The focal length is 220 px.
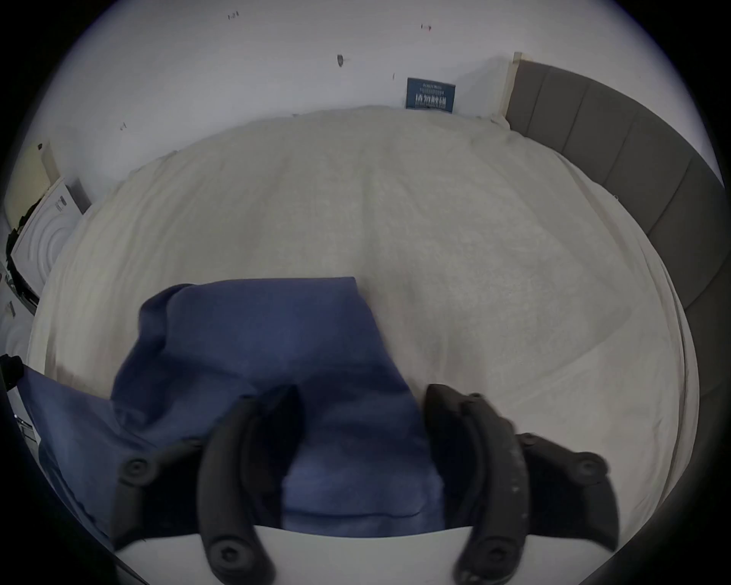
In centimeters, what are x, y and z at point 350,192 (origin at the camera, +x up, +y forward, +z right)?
(9.9, 19.9, -1.5)

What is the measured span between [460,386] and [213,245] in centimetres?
22.6

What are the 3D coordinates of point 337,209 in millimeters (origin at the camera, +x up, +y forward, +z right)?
(76, 186, -26)

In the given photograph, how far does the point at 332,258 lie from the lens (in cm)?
15.5

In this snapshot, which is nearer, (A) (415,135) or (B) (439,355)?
(B) (439,355)

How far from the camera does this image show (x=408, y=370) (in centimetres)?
11.5

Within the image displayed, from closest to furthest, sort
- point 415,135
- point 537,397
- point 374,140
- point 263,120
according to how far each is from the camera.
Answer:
point 537,397 → point 374,140 → point 415,135 → point 263,120

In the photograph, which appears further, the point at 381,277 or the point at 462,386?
the point at 381,277

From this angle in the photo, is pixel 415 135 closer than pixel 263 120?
Yes

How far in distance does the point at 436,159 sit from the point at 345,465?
333mm

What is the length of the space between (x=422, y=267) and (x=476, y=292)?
4.3 cm

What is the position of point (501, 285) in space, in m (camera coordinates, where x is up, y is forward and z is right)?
(0.006, 0.141, 0.102)

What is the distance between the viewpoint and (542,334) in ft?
0.394

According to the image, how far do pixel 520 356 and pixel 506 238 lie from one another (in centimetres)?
10.8

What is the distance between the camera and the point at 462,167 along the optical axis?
9.45 inches

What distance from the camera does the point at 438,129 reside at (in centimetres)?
35.3

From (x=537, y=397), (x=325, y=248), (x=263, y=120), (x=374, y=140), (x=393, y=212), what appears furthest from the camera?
(x=263, y=120)

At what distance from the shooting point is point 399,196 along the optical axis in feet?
0.642

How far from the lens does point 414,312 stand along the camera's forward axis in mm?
133

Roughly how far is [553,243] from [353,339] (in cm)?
22.0

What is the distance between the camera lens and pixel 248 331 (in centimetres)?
10.8

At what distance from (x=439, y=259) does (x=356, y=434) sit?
0.127m

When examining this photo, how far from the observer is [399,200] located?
191 mm
